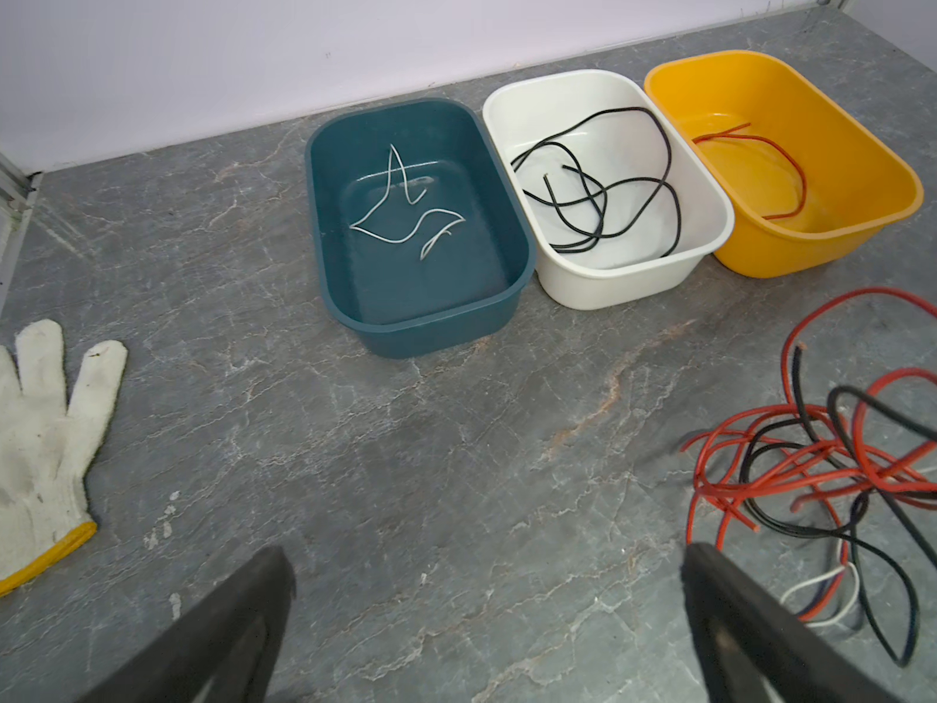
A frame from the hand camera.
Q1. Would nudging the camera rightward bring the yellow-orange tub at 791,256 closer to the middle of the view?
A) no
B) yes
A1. B

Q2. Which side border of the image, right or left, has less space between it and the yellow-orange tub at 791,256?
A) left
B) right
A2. B

